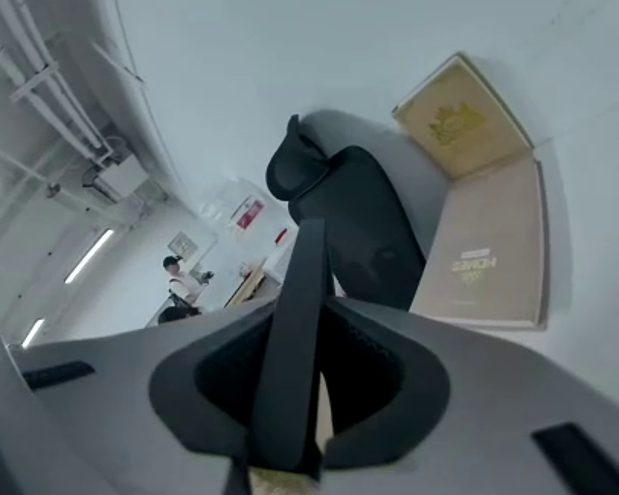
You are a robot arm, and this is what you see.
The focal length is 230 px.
(1) What is the distance between the camera and the spot at column 409, row 5 (mm)?
Solution: The depth is 211mm.
(2) Which one is more in the foreground, the spot at column 148, row 284 or the spot at column 407, row 26?
Solution: The spot at column 407, row 26, it seems.
(3) From the camera's viewpoint, is the spot at column 404, row 224 closer in than the spot at column 426, row 111?
Solution: No
(4) Depth reading at the spot at column 442, row 130 (mm)?
Solution: I'd say 341mm.
(5) In this picture, how far from the camera is the spot at column 139, row 276 (mm)?
Solution: 4302mm or so.
(6) Checking: how far is the spot at column 139, row 276 from the spot at column 409, row 5 (mm)?
Solution: About 5630mm.
(7) I'm wondering how far the spot at column 148, row 284 is from the spot at column 404, row 224. Measure in mm.
Solution: 5351mm
